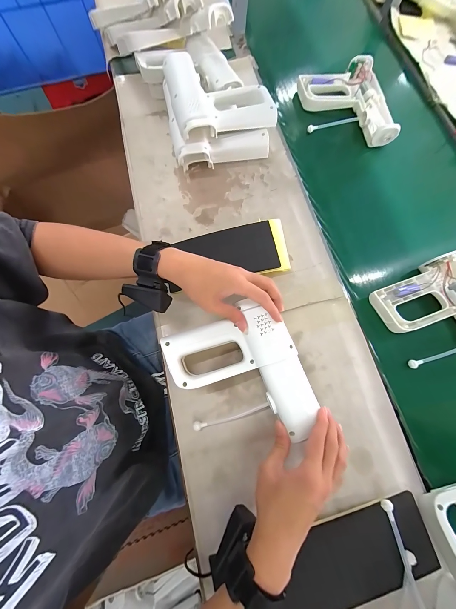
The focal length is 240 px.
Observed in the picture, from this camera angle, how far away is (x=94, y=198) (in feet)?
3.95

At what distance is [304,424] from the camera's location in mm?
318

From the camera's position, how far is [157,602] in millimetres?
636

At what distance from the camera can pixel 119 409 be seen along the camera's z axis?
368 millimetres

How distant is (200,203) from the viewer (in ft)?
1.59

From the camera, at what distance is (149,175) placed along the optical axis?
19.63 inches

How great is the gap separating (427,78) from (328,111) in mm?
273

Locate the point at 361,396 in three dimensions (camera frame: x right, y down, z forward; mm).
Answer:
(216, 148, 387)

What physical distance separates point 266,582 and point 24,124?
1210mm

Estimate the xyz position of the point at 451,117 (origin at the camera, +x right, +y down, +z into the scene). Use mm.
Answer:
(532, -444, 570)

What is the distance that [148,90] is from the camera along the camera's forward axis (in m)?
0.55

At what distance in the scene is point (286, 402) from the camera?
32.9cm

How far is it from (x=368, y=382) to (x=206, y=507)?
31.2 cm

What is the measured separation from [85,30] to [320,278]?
1206 millimetres

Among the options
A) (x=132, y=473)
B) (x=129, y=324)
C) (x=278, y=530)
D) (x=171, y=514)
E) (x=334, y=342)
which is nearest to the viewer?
(x=278, y=530)

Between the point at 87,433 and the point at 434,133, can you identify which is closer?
the point at 87,433

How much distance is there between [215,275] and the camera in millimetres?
313

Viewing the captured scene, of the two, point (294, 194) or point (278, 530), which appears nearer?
point (278, 530)

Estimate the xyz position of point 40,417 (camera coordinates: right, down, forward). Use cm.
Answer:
(-19.3, 11.7, 24.7)

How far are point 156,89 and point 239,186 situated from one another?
297mm

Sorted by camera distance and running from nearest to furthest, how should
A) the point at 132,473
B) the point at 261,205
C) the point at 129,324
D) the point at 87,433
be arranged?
the point at 87,433
the point at 132,473
the point at 261,205
the point at 129,324

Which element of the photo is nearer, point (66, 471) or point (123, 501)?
point (66, 471)

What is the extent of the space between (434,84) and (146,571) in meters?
1.40
